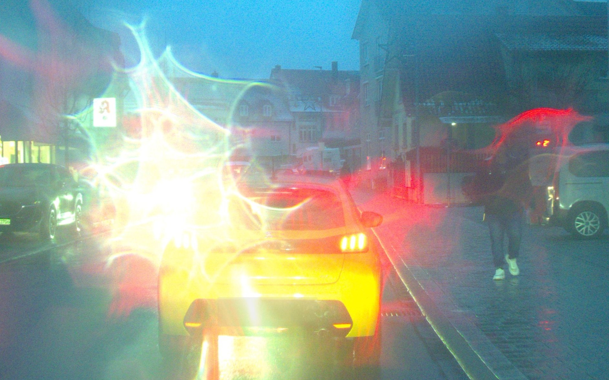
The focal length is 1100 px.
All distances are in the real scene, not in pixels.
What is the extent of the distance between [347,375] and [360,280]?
67 centimetres

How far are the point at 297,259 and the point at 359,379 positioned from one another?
932 mm

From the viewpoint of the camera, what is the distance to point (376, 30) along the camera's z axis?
72.5 metres

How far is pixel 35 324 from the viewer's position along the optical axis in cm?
1061

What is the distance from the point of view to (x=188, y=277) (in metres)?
7.75

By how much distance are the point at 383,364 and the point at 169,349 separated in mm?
1490

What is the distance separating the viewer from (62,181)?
75.7ft

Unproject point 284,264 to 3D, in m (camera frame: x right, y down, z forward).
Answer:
(-0.14, 0.52, 7.69)

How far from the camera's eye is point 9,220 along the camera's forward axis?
22631mm

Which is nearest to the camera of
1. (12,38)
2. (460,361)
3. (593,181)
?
(460,361)

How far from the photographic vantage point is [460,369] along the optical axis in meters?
8.28

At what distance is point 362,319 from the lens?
7.69m

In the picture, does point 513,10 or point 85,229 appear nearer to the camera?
point 85,229

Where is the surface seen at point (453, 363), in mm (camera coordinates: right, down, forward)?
(1166, 1352, 8638)

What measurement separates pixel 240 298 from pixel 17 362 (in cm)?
202

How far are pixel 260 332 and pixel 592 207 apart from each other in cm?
1402

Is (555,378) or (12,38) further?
(12,38)

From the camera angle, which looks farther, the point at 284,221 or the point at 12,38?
the point at 12,38

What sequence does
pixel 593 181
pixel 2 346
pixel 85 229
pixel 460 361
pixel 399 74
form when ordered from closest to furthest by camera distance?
pixel 460 361, pixel 2 346, pixel 593 181, pixel 85 229, pixel 399 74

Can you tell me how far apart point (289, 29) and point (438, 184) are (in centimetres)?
3438

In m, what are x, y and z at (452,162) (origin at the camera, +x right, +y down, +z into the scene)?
(5.59, -1.02, 41.69)

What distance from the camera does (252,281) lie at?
7.68 meters

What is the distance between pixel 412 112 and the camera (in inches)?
2247
